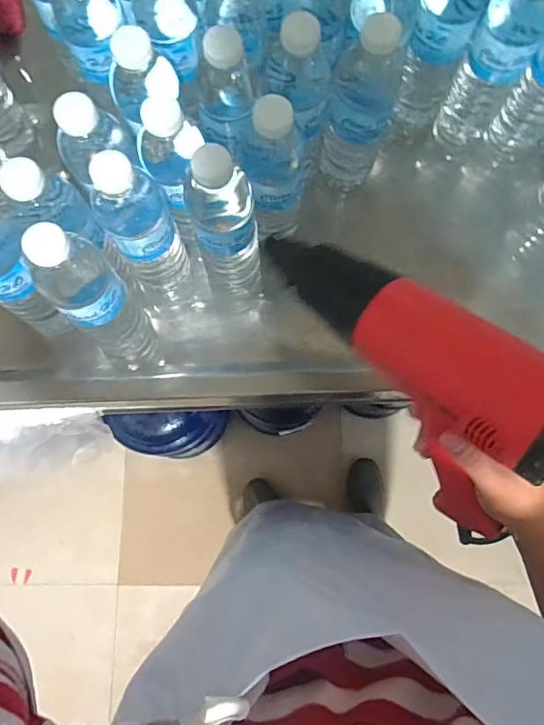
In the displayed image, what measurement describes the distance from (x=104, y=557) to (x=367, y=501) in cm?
73.4

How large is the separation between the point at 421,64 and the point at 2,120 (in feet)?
1.501

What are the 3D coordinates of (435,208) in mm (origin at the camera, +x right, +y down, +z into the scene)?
(200, -190, 606)

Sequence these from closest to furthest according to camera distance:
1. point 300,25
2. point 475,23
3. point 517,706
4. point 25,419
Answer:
1. point 517,706
2. point 300,25
3. point 475,23
4. point 25,419

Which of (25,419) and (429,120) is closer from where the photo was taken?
(429,120)

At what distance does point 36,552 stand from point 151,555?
0.309 metres

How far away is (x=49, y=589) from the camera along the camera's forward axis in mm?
1338

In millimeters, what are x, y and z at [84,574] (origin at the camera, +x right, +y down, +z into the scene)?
(-514, 581, 1351)

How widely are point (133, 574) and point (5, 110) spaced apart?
118.6 cm

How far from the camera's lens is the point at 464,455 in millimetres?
345

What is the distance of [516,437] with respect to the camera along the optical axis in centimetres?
28.5

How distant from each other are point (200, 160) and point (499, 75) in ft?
1.110

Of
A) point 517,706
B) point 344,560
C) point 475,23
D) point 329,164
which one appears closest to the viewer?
point 517,706

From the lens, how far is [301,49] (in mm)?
398

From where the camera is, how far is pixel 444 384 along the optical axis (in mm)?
317

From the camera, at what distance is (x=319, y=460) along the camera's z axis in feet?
4.487

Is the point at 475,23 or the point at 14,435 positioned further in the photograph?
the point at 14,435

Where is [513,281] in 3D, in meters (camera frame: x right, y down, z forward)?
(0.300, -0.101, 0.613)

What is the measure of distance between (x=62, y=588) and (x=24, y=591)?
0.099m

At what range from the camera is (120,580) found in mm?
1349

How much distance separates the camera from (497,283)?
61.5cm

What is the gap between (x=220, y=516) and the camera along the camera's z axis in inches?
54.08

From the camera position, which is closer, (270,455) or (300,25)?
(300,25)
